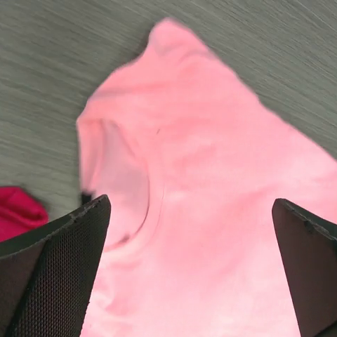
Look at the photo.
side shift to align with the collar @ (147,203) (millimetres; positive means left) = 53
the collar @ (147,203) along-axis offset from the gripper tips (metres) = 0.082
